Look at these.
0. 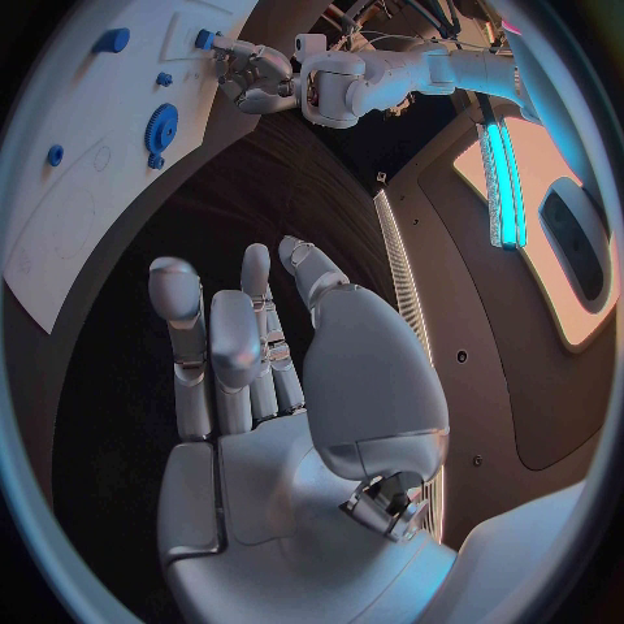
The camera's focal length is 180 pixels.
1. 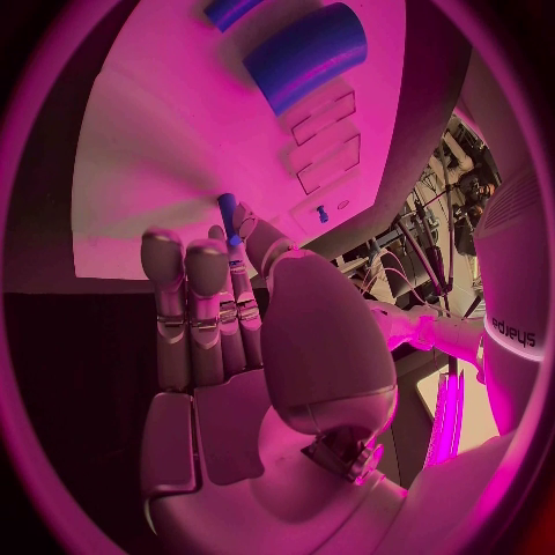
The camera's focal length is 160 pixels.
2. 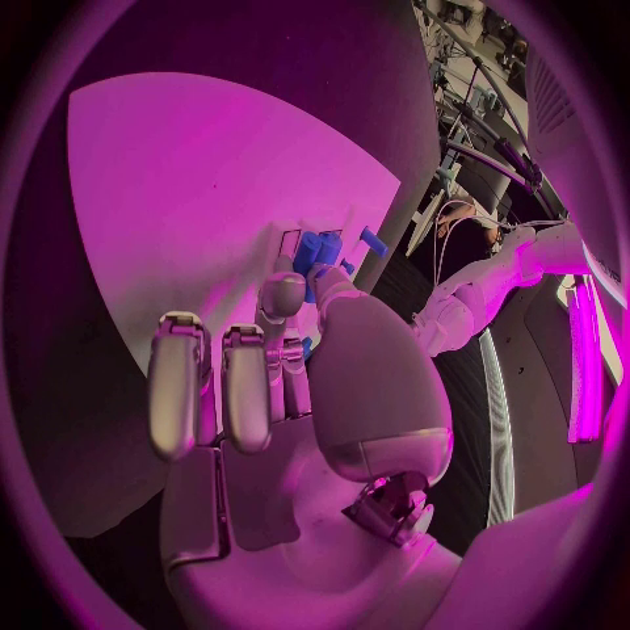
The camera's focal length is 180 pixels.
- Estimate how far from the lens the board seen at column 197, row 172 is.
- 0.2 ft
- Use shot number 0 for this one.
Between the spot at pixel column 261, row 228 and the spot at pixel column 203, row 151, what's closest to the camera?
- the spot at pixel column 203, row 151
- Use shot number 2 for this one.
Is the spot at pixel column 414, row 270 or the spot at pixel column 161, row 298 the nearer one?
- the spot at pixel column 161, row 298
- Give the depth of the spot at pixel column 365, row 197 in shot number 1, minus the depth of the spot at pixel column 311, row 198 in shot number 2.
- 0.4 ft
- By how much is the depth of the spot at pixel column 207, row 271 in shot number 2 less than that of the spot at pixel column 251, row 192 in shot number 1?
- 0.2 ft
